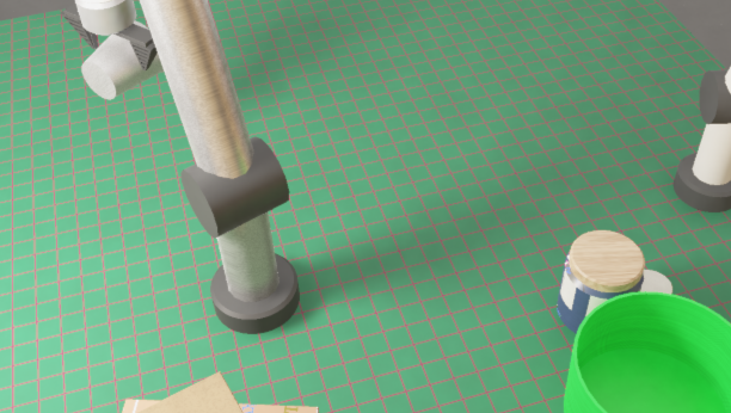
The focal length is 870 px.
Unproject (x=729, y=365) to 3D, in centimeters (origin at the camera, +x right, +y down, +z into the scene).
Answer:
(36.0, 15.8, 87.0)

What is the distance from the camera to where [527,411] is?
90.0 centimetres

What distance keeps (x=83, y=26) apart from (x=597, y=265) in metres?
0.653

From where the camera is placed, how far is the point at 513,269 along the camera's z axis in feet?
3.379

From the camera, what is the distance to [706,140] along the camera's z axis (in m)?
1.036

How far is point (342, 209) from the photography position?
43.55 inches

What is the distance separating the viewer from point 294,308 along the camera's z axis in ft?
3.238

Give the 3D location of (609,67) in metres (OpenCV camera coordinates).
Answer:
(0.363, -0.207, 1.289)

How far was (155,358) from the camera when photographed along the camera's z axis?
95.9 centimetres

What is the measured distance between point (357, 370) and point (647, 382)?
0.303 metres

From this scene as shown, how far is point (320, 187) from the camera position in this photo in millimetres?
1134

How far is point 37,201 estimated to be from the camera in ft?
3.723

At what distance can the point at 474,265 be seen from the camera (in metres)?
1.036

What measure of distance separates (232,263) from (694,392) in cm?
49.7

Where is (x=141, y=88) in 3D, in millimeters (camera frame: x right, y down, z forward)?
(-334, -175, 1291)

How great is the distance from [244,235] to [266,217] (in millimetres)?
31
